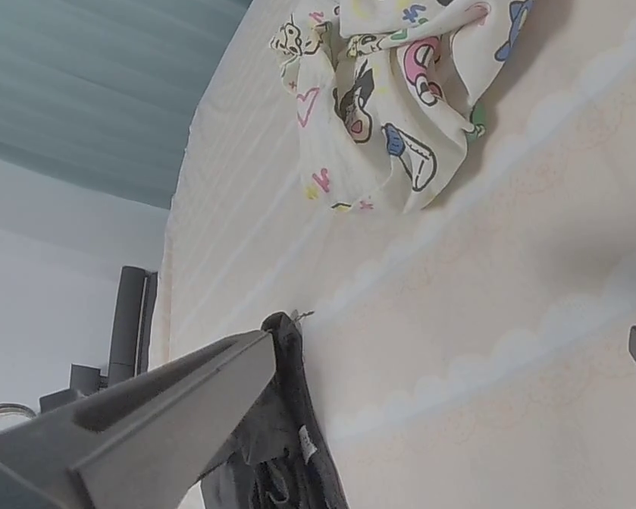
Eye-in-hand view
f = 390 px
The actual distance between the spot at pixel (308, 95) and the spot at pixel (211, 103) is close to 110.9 centimetres.
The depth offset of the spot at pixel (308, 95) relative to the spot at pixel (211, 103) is -99.0 centimetres.
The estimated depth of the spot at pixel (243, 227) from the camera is 53.3 centimetres.
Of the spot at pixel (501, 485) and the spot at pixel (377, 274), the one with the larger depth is the spot at pixel (377, 274).
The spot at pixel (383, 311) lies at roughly 23.2 centimetres from the camera.
